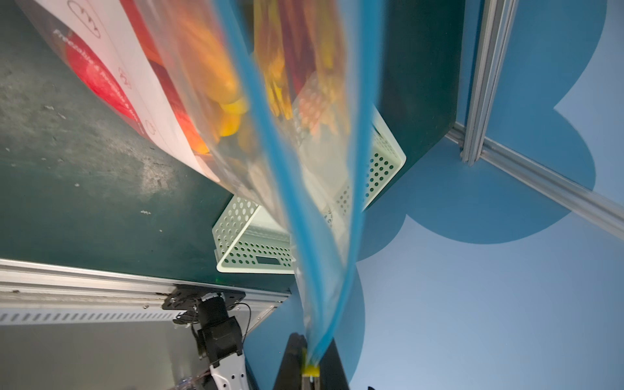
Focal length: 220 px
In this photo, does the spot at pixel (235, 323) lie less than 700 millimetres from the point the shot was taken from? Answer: yes
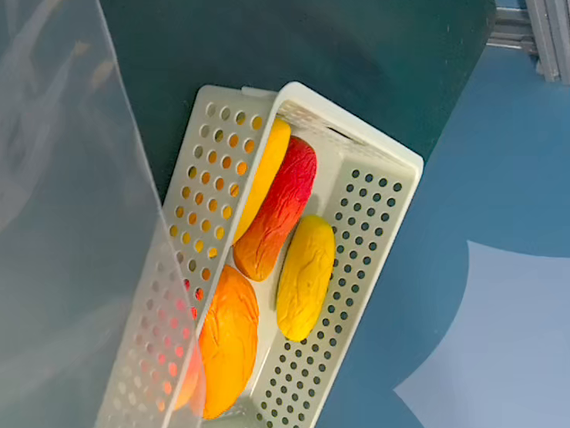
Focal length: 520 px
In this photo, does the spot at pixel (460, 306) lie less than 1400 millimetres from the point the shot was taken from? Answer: yes
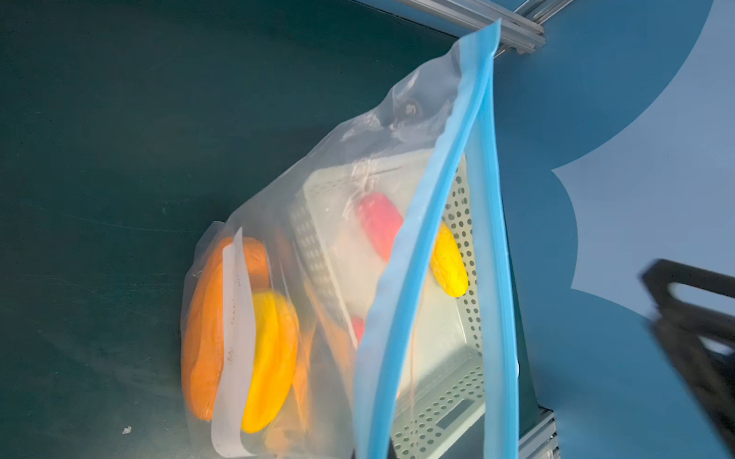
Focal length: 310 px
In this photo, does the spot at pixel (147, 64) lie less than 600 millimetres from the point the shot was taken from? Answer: yes
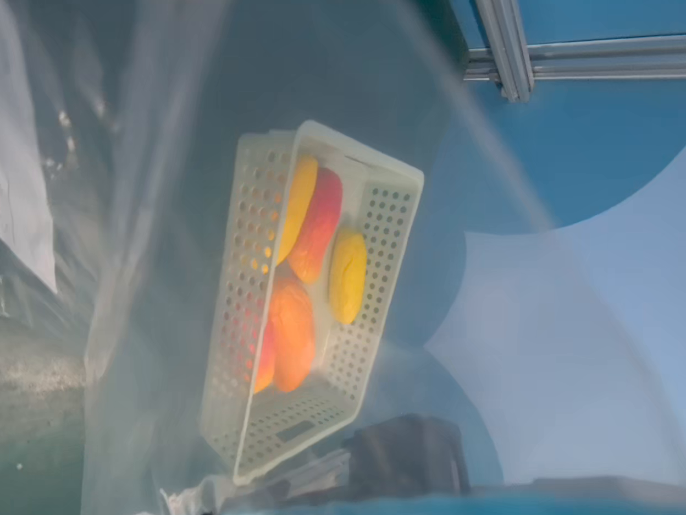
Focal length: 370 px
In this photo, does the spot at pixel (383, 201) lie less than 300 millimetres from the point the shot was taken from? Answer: no
